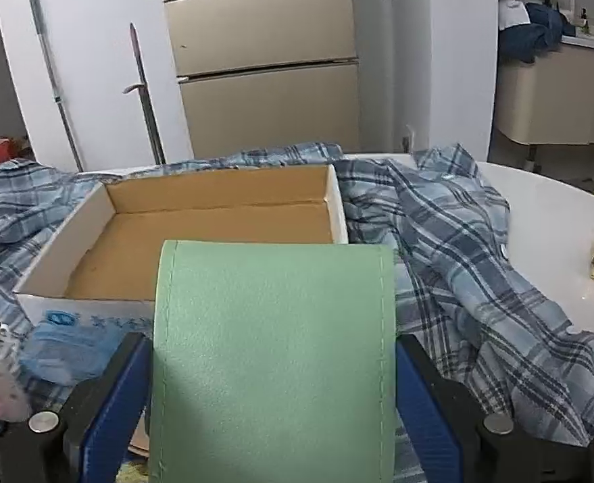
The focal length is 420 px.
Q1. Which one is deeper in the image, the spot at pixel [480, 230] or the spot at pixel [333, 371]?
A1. That would be the spot at pixel [480, 230].

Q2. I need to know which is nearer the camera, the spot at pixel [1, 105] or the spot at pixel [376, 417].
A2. The spot at pixel [376, 417] is closer.

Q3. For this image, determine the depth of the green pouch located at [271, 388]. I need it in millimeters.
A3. It's about 107 mm away.

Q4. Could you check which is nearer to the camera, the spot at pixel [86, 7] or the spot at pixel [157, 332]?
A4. The spot at pixel [157, 332] is closer to the camera.

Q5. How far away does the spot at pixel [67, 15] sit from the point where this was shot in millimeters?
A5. 1351 mm or so.

